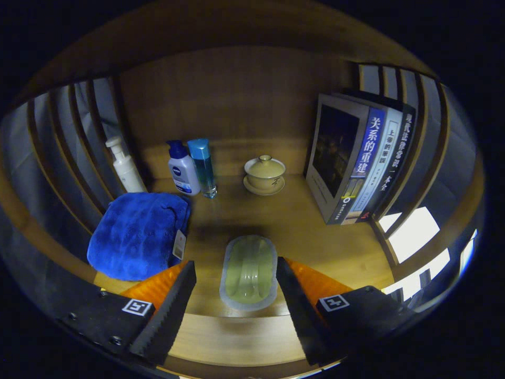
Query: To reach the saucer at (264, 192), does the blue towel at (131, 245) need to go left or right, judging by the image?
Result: right
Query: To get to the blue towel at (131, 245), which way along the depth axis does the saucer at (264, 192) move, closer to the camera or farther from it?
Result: closer
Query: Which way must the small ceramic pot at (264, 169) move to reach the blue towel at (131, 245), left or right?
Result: left
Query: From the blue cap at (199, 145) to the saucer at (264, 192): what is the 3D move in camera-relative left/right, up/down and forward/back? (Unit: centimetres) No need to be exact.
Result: right 13, down 9 and forward 8
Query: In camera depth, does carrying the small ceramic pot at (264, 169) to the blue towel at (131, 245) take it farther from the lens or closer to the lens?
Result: closer
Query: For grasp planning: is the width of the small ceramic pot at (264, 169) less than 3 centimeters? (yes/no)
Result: no
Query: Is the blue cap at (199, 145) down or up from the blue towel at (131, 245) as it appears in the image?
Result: up
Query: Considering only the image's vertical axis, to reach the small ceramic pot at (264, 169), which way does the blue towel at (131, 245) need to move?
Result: up
